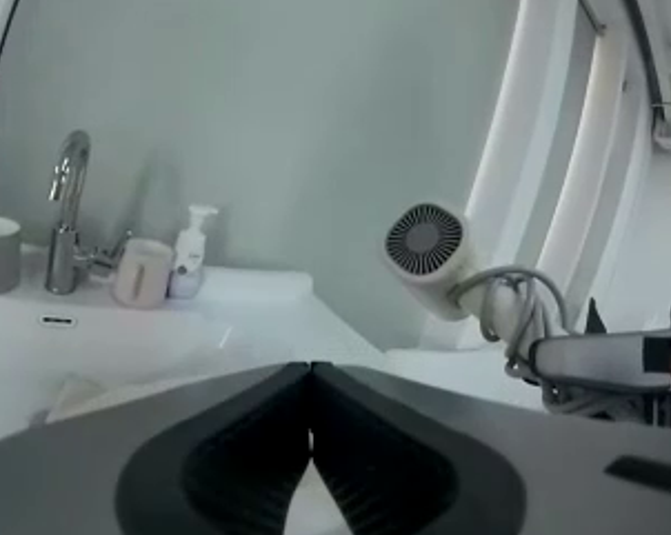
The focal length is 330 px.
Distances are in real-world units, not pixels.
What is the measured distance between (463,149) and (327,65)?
677 millimetres

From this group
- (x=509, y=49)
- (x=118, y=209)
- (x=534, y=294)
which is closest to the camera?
(x=534, y=294)

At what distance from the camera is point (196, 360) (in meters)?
0.56

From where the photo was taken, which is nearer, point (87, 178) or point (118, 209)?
point (87, 178)

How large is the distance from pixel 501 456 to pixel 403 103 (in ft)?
3.42

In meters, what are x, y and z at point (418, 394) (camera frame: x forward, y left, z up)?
(0.099, -0.025, -0.038)

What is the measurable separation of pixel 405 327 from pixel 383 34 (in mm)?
1084

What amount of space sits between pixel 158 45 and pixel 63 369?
0.62 metres

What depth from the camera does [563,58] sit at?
3.834ft

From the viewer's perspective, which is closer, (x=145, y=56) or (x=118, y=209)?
(x=145, y=56)

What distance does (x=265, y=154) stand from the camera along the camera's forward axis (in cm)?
75.3

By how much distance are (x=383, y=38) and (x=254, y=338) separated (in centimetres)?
85.2

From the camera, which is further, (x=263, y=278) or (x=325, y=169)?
(x=325, y=169)

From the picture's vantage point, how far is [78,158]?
13.98 inches

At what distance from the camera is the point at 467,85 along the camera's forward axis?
1.08 meters

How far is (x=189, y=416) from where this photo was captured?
0.261 ft

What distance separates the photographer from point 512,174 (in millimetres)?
1257

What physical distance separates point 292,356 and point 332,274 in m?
0.49

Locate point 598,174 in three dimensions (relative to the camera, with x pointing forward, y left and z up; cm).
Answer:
(184.7, -173.4, 53.3)

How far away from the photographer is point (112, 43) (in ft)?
1.54

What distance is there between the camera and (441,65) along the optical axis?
38.26 inches

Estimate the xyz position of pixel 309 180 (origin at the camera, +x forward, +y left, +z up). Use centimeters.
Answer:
(85.5, 6.6, 22.7)

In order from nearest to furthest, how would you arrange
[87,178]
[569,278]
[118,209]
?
[87,178] → [118,209] → [569,278]
